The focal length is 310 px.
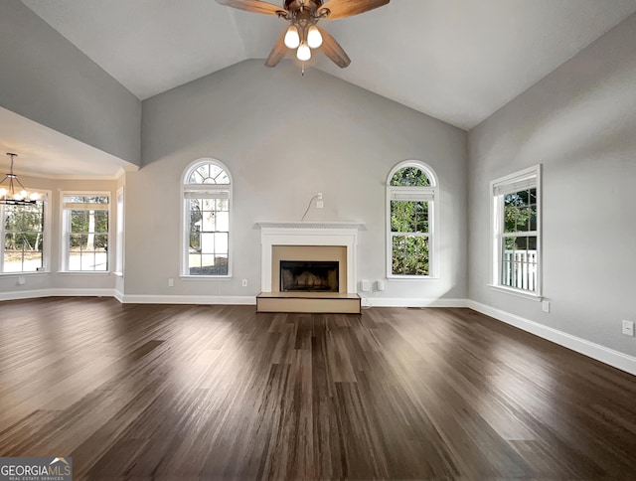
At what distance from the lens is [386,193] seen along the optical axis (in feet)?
17.6

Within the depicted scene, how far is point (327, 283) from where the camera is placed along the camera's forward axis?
548 centimetres

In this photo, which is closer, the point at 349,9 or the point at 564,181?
the point at 349,9

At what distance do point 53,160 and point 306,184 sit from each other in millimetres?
4151

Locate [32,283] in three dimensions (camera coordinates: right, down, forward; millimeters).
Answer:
(-5670, 858, 6074)

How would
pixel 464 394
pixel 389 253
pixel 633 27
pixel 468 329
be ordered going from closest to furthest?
pixel 464 394, pixel 633 27, pixel 468 329, pixel 389 253

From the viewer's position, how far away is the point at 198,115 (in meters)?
5.42

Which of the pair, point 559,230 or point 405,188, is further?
point 405,188

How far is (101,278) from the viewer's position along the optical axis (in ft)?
20.5

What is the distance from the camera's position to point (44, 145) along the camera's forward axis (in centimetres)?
420

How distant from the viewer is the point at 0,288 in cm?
577

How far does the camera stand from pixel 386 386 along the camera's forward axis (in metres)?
2.34

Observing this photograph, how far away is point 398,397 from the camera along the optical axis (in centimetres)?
217

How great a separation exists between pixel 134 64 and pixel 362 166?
3.83 metres

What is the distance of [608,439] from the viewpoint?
5.56 feet

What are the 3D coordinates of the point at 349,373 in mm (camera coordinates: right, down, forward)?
(263, 1117, 2576)

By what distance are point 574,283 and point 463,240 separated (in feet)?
7.20

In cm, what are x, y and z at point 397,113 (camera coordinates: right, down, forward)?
(141, -223, 538)

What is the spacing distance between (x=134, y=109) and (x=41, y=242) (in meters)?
3.51

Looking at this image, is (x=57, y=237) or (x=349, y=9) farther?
(x=57, y=237)

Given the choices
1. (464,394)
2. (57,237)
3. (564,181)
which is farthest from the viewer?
(57,237)

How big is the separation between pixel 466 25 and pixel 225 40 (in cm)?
344

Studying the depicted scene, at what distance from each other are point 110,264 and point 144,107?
3180 millimetres
